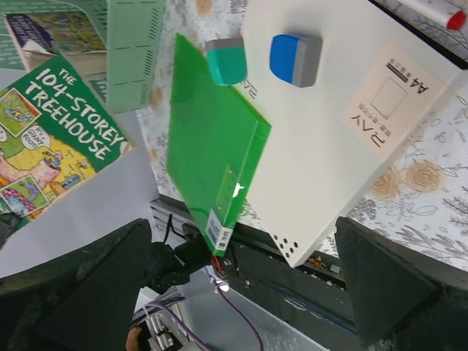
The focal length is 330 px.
[request] In the camera's view, should the gripper head left or right to get from the green folder to the book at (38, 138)?
[reply] Left.
[request] Asked to hand over the right-hand one of the two as seen in the picture, which would you give, the book or the green folder?
[reply] The green folder.
